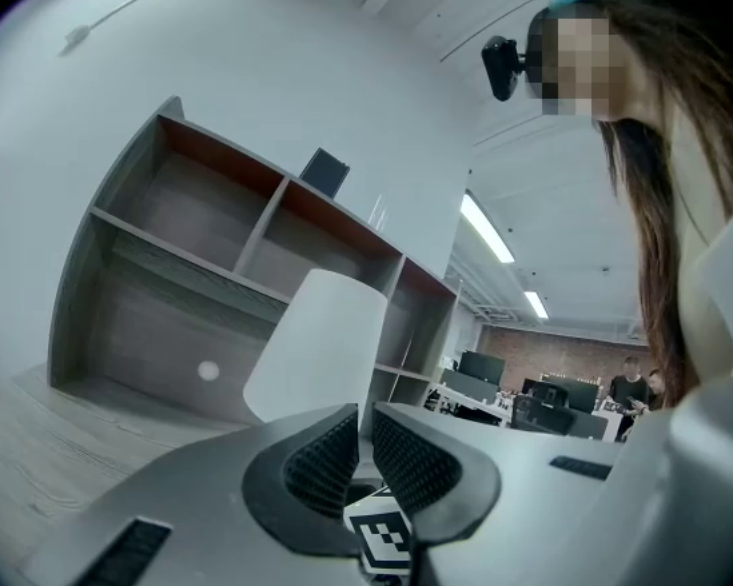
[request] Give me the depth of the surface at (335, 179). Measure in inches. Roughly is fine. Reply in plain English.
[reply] The surface at (335, 179) sits 16 in from the camera.
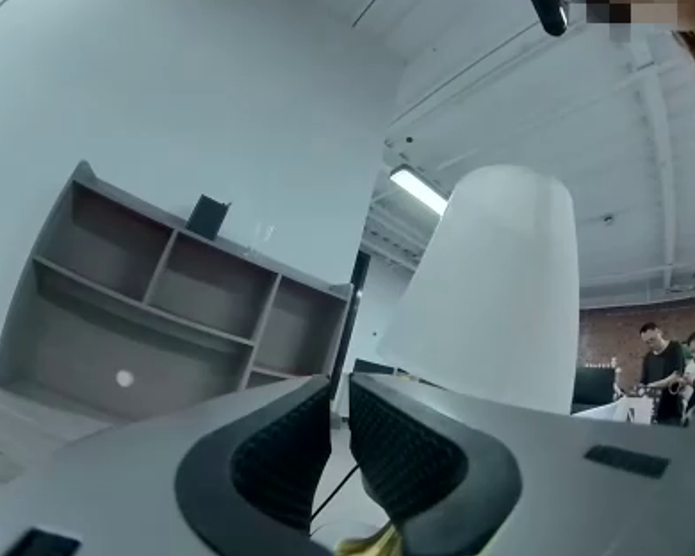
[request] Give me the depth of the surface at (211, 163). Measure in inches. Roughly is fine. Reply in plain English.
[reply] The surface at (211, 163) sits 31 in from the camera.
